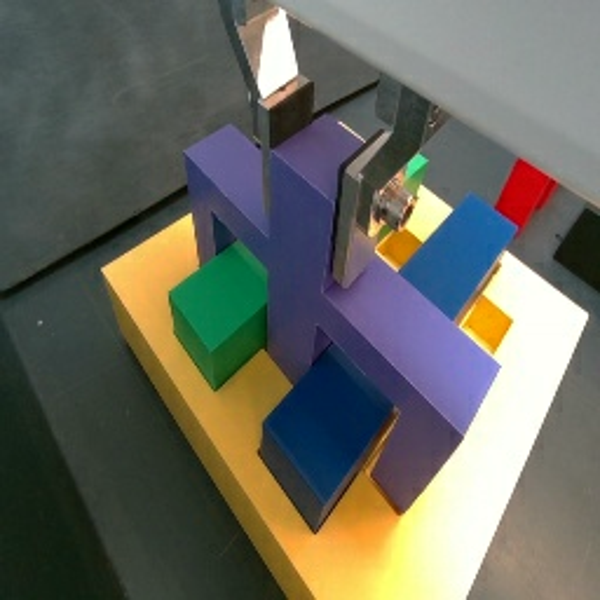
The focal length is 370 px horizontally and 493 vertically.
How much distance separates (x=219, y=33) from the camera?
1.187 ft

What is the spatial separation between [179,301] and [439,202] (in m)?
0.215

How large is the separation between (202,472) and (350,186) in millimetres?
170

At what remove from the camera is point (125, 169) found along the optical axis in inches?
12.38

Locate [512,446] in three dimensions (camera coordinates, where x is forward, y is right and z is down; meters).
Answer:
(0.193, 0.117, 0.057)

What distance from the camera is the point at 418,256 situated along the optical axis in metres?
0.221

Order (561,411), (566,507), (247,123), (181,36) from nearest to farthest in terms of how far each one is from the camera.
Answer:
(566,507) < (561,411) < (181,36) < (247,123)

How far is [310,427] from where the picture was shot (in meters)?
0.157

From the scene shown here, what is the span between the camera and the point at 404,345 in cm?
13.6

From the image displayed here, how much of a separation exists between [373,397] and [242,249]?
0.305ft

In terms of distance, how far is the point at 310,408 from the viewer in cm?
16.1

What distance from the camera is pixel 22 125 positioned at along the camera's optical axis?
27.2cm

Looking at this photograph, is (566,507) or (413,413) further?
(566,507)

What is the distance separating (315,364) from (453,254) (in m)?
0.111

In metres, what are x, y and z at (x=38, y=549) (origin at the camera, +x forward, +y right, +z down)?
(0.149, -0.104, 0.076)

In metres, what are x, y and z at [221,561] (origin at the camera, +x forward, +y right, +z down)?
(0.200, -0.039, 0.106)

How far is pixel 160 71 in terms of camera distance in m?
0.330

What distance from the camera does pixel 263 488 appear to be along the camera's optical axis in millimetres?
171

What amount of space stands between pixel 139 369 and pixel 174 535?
0.297 ft

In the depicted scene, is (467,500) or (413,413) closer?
(413,413)

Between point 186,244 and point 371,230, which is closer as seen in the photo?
point 371,230

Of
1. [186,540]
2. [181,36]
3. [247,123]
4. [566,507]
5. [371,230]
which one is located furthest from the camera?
[247,123]
